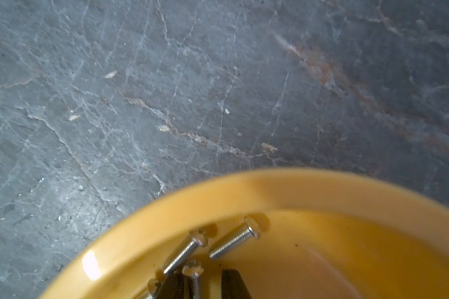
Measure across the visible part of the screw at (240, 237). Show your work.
Real span ≈ 2.3 cm
Edges: (215, 259), (257, 223)
Span in the image = sqrt((257 - 215)^2 + (259 - 223)^2) = 55 px
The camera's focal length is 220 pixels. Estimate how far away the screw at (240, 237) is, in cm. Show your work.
Depth = focal length * real span / span in the image = 220 * 2.3 / 55 = 9.2 cm
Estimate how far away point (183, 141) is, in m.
0.100
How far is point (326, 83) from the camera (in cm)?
9.7
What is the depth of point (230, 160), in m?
0.099
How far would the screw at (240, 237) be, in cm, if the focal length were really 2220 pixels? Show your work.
Depth = focal length * real span / span in the image = 2220 * 2.3 / 55 = 92.8 cm
